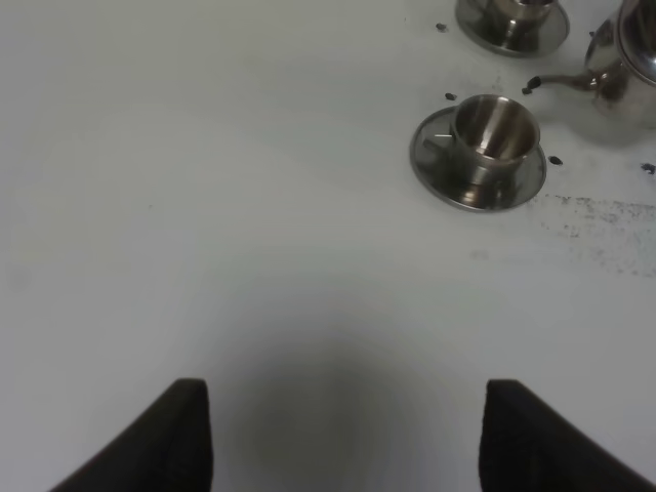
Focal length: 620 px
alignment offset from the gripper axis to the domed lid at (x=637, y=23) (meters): right 0.175, up 0.054
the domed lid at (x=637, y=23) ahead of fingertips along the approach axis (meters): 0.285
